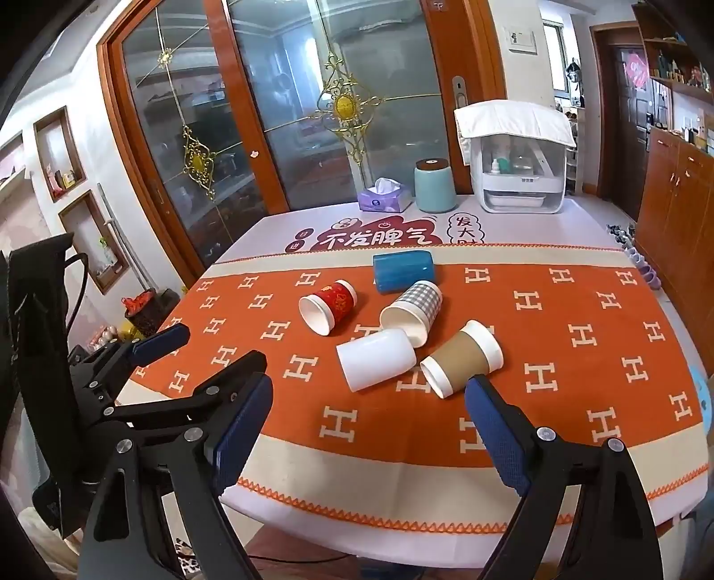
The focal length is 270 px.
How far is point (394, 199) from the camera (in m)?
0.74
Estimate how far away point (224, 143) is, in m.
0.86
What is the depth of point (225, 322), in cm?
54.3
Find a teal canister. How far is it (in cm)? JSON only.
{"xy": [435, 192], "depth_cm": 67.5}
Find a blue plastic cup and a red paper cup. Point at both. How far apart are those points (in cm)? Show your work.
Blue plastic cup: at (397, 271), depth ≈ 46.9 cm
Red paper cup: at (323, 308), depth ≈ 41.4 cm
Difference across the image ≈ 13.5 cm
Depth difference = 46.9 - 41.4 = 5.5 cm
Distance = sqrt(difference across the image^2 + depth difference^2) = sqrt(13.5^2 + 5.5^2) = 14.6 cm
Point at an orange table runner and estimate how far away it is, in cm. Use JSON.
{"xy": [596, 367], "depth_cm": 28.9}
